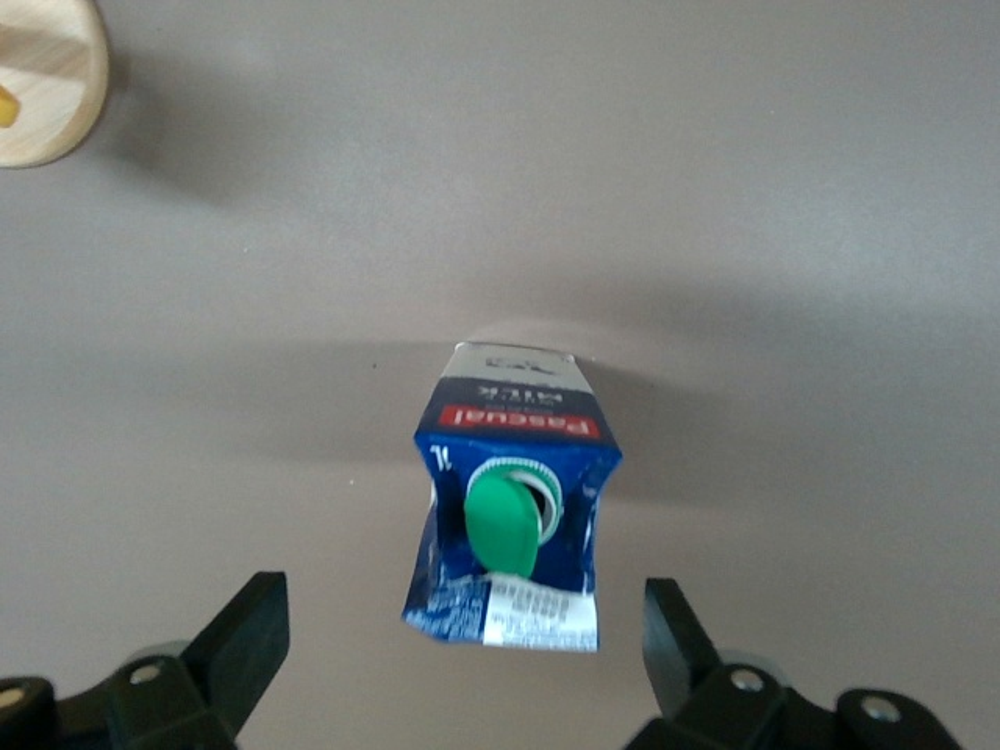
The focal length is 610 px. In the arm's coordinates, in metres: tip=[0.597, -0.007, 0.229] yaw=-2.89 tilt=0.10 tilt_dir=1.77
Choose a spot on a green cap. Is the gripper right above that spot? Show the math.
Green cap: at (503, 521)
Where the gripper would land: (472, 561)
Offset right in the image ≈ 0.011 m
Offset up in the image ≈ 0.015 m
Image right, in the arm's axes = (cos(yaw), sin(yaw)) = (cos(-2.89), sin(-2.89)) = (-0.969, -0.249)
Image up, in the arm's axes = (-sin(yaw), cos(yaw)) = (0.249, -0.969)
Move = offset right · image right + offset up · image up = 0.011 · (-0.969, -0.249) + 0.015 · (0.249, -0.969) = (-0.007, -0.017) m
New position = tip + move = (0.597, -0.007) + (-0.007, -0.017) = (0.590, -0.024) m
Length of the move = √((-0.007)² + (-0.017)²) = 0.018 m
Lined up (within 0.02 m)? 0.018 < 0.02, so yes
